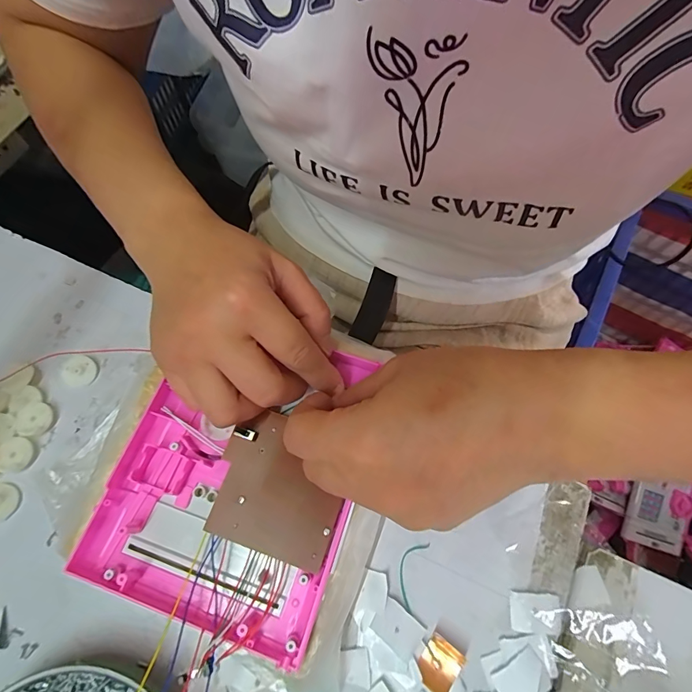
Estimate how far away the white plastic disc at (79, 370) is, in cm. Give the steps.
Opposite edges: (60, 370), (98, 370)
True size ≈ 2.8 cm
Apparent size = 98 − 60 = 38 px
Focal length ≈ 390 px
Depth = focal length × true size ÷ apparent size = 390 × 2.8 ÷ 38 = 28.7 cm
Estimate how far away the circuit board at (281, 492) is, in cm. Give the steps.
Opposite edges: (282, 413), (230, 541)
True size ≈ 7.8 cm
Apparent size = √((282 − 230)² + (541 − 413)²) = 138 px
Depth = focal length × true size ÷ apparent size = 390 × 7.8 ÷ 138 = 22.0 cm
